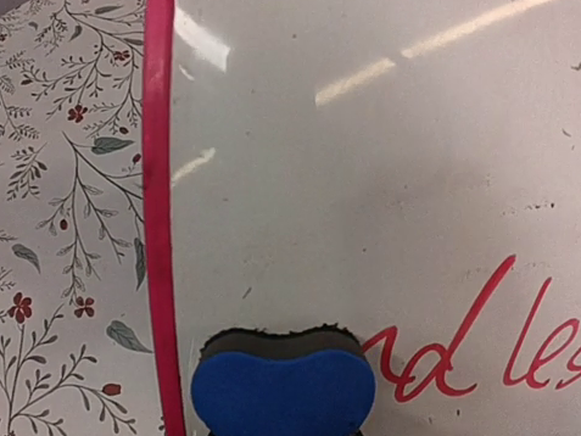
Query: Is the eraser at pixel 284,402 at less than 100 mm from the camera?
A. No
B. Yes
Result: B
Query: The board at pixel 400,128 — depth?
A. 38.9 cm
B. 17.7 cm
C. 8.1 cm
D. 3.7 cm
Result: C
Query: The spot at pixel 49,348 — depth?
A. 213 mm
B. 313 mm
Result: A
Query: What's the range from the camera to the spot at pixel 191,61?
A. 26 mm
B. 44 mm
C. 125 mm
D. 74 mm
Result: D
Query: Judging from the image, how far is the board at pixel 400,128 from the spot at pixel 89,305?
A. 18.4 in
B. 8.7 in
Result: B
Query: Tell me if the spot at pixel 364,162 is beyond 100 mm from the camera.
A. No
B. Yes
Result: A
